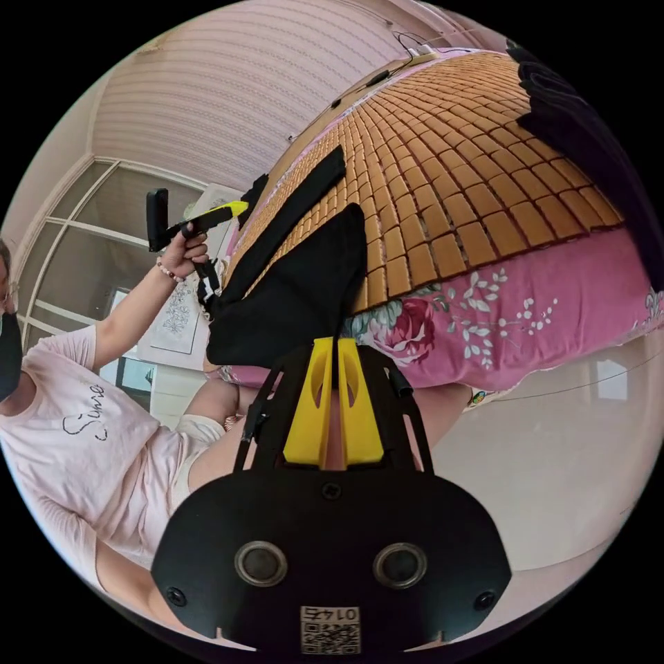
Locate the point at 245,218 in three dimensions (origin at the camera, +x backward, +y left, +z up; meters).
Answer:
(-1.336, 0.730, 1.002)

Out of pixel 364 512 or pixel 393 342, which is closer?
pixel 364 512

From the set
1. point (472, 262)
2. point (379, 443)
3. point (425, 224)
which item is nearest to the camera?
point (379, 443)

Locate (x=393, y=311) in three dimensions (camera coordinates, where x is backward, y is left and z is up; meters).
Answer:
(-0.165, -0.052, 0.025)

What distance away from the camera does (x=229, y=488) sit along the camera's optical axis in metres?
0.042

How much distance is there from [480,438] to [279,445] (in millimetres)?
616

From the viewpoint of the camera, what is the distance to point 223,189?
4.771 ft

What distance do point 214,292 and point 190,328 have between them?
0.409 m

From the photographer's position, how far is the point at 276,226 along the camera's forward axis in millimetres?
486

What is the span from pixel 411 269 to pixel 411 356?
76mm

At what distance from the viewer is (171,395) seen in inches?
43.89

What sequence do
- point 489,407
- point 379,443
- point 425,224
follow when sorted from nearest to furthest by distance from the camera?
1. point 379,443
2. point 425,224
3. point 489,407

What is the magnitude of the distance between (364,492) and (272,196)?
110.2 centimetres

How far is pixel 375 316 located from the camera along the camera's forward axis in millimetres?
179

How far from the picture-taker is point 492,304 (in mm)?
106

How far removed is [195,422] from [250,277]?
48.0cm

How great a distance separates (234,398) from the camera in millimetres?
714

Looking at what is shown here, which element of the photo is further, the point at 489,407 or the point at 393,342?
the point at 489,407

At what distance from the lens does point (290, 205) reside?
1.472 ft

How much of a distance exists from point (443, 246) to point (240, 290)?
638mm

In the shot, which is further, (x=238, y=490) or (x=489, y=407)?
(x=489, y=407)

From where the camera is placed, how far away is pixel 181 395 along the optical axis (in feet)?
3.811

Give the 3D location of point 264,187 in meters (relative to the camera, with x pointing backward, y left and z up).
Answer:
(-1.238, 0.565, 1.242)
